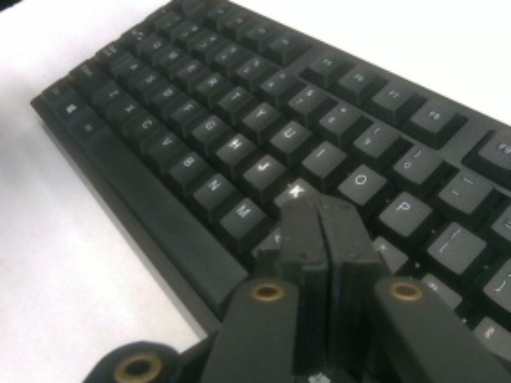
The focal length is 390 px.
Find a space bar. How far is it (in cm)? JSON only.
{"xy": [199, 257], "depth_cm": 14.2}
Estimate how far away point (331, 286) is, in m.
0.075
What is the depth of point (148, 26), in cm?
24.0
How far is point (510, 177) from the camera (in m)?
0.131
